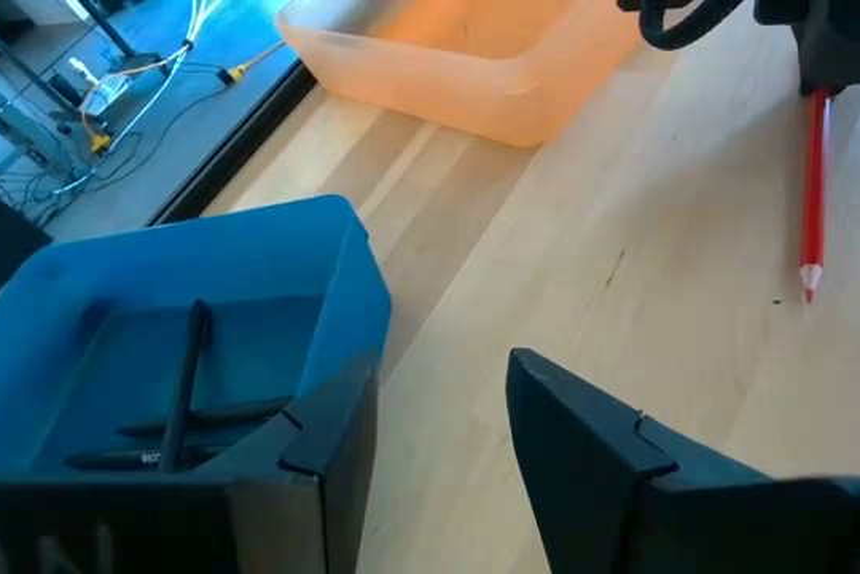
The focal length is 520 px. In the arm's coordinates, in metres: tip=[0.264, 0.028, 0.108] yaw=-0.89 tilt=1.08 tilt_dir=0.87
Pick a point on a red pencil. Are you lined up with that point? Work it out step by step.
Red pencil: pixel (813, 225)
Spot straight below the gripper: (527, 535)
Gap right in the picture ~ 0.141 m
Gap up in the picture ~ 0.106 m
Picture right, in the arm's axes = (cos(yaw), sin(yaw)) = (cos(-0.89), sin(-0.89)) = (0.629, -0.777)
Picture up, in the arm's axes = (-sin(yaw), cos(yaw)) = (0.777, 0.629)
Move = gap right * picture right + gap up * picture up = 0.141 * (0.629, -0.777) + 0.106 * (0.777, 0.629) = (0.171, -0.043) m
New position = tip + move = (0.264, 0.028) + (0.171, -0.043) = (0.435, -0.015) m
Distance to move = sqrt(0.171**2 + (-0.043)**2) = 0.176 m
Lined up (within 0.02 m)? 0.176 >= 0.02, so no
